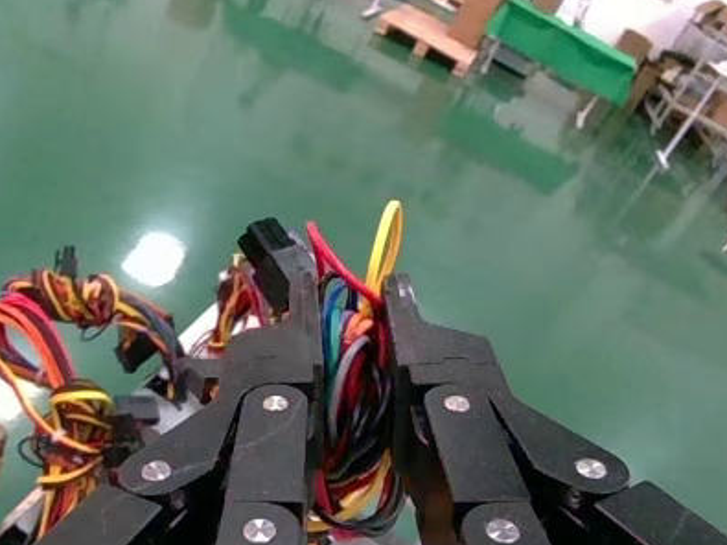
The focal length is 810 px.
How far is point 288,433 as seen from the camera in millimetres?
106

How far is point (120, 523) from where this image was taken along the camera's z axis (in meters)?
0.089

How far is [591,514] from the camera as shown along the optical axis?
0.098m

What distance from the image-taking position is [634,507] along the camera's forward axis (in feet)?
0.315

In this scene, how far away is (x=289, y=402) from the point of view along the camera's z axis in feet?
0.379

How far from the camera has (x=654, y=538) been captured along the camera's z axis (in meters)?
0.091

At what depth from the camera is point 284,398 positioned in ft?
0.381

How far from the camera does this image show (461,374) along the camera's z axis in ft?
0.408
